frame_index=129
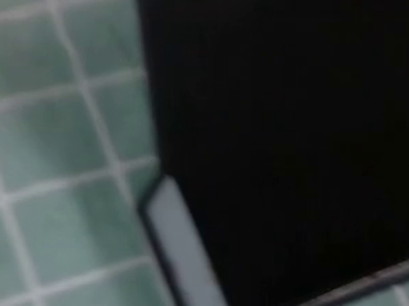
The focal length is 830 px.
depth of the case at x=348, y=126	323 millimetres
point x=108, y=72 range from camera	358 millimetres
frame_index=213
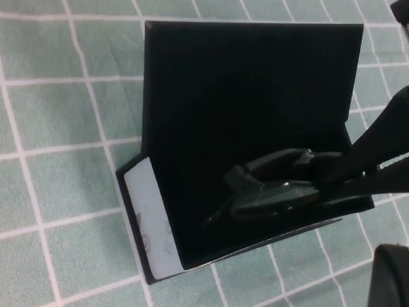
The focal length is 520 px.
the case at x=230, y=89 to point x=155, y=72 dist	50 millimetres
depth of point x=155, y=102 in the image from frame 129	291 millimetres
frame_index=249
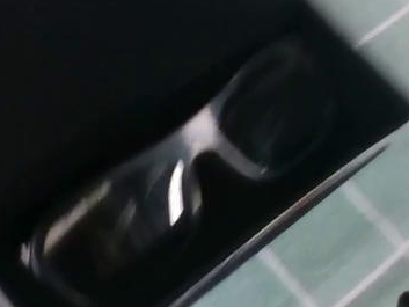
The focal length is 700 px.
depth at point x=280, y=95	247 millimetres
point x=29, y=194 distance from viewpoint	211 millimetres
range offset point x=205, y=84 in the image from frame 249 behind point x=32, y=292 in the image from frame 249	42 millimetres
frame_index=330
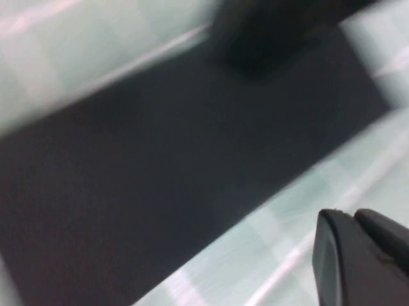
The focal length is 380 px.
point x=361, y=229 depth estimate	96 millimetres
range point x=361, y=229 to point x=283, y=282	99 millimetres
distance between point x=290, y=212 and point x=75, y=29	141 millimetres
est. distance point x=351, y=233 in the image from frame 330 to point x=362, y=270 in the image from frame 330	19 millimetres
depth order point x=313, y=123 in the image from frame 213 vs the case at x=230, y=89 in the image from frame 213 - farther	Point x=313, y=123 in the image from frame 213
